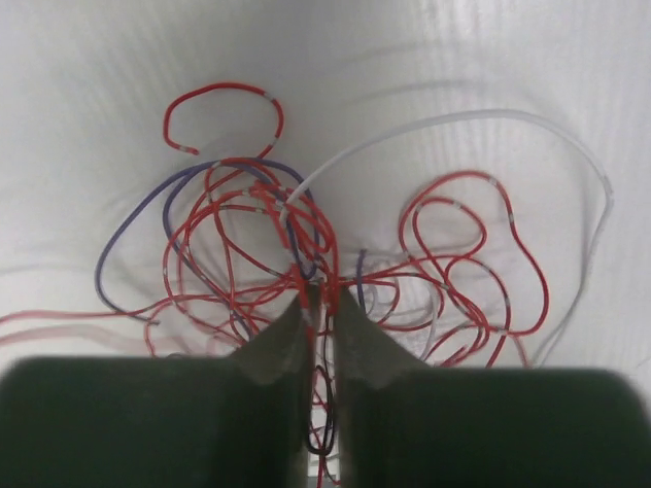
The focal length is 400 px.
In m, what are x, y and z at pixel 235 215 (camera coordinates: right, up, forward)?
(-0.032, 0.010, 0.144)

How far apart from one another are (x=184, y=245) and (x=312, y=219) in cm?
5.0

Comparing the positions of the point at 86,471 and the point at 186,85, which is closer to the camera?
the point at 86,471

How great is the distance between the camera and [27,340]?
0.189m

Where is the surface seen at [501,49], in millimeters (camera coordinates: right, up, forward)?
(50, 55, 112)

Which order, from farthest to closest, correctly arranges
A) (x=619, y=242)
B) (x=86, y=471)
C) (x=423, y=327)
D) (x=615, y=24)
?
(x=423, y=327) → (x=619, y=242) → (x=615, y=24) → (x=86, y=471)

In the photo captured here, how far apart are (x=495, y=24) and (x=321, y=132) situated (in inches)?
2.25

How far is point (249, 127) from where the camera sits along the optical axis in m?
0.129

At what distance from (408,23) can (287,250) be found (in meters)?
0.080

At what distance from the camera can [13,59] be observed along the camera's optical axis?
0.123 meters

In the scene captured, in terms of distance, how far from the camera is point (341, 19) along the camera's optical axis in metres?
0.111

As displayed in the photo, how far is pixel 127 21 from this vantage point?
4.54 inches

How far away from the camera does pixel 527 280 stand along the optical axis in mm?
153

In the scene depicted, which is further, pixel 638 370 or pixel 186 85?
pixel 638 370

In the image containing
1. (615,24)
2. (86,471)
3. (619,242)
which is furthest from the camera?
(619,242)

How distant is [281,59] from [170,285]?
0.099 meters

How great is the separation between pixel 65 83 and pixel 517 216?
15.5 centimetres

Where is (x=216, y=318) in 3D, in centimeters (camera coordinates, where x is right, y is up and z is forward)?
(-4.6, -3.2, 17.1)

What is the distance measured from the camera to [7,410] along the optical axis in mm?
30

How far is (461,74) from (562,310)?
0.104m

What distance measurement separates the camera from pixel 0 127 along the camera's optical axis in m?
0.134

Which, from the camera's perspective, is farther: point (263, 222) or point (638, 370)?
point (638, 370)

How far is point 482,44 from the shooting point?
112mm
